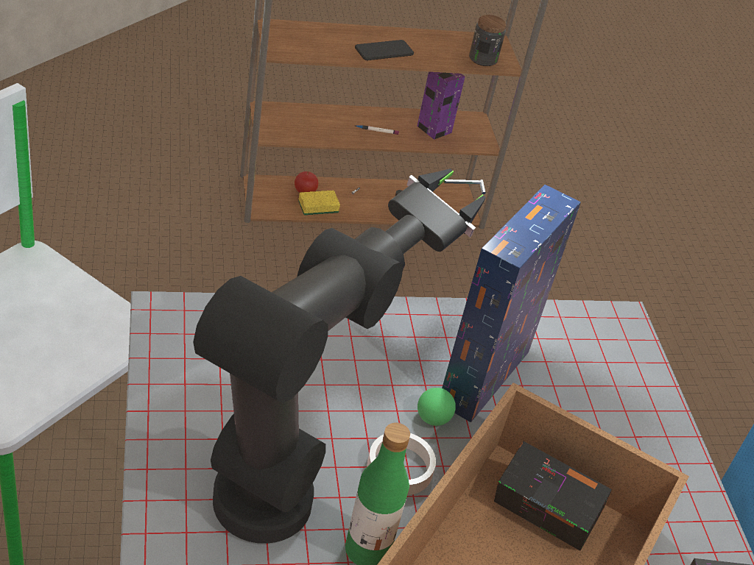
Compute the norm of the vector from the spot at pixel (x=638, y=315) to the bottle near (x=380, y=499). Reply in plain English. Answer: Looks like 0.72 m.
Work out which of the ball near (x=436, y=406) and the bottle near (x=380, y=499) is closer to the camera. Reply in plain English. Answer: The bottle is in front.
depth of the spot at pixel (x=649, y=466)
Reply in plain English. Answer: Approximately 1.47 m.
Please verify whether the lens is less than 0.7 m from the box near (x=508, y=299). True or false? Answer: false
